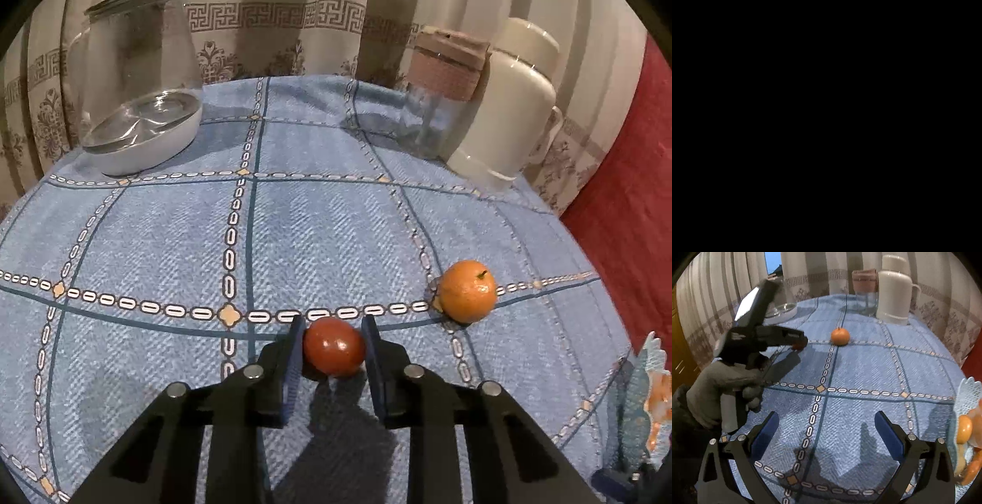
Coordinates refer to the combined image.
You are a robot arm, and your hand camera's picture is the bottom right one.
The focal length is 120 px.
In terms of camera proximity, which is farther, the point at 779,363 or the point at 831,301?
the point at 831,301

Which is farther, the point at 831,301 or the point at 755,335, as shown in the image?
the point at 831,301

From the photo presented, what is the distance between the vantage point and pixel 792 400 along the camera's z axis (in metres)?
0.166

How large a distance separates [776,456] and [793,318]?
448 mm

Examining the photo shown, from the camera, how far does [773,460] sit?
10.5 cm

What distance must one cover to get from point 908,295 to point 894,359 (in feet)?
0.851

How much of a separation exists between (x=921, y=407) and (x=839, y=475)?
14.2 cm

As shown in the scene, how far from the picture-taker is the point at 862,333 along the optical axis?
0.268m

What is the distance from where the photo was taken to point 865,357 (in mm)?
209

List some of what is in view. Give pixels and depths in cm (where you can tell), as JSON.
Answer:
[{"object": "mandarin", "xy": [840, 336], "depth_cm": 22.9}, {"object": "red fruit", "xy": [797, 346]}, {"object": "basket", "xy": [966, 395]}]

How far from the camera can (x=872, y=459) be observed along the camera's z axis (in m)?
0.099

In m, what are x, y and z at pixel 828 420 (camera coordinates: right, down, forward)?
(0.004, 0.051, 0.140)

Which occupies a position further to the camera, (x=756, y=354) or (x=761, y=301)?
(x=756, y=354)

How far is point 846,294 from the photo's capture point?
42.0cm

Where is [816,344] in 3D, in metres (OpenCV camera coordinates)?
(-0.021, -0.076, 0.257)

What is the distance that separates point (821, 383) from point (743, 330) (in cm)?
13.2

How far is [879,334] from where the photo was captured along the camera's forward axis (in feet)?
0.854

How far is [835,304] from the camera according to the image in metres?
0.442
